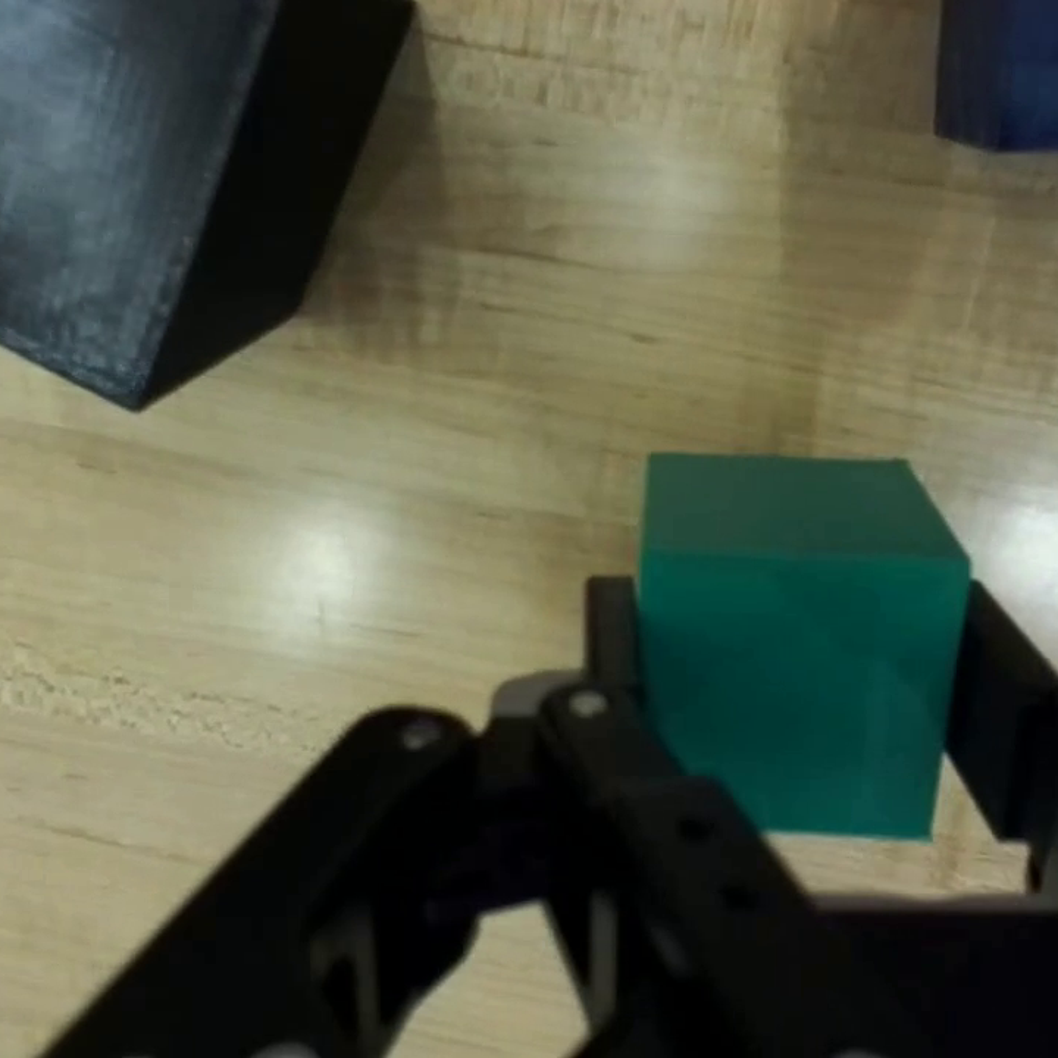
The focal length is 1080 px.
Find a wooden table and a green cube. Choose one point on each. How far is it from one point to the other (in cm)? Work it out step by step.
Wooden table: pixel (94, 559), depth ≈ 25.1 cm
Green cube: pixel (805, 678), depth ≈ 14.9 cm
Gap across the image ≈ 14.6 cm
Depth gap = 25.1 − 14.9 = 10.2 cm
Straight-line distance = √(gap across the image² + depth gap²) = √(14.6² + 10.2²) = 17.8 cm
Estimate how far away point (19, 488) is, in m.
0.25
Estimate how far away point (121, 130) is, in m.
0.14
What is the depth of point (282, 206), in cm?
17.6
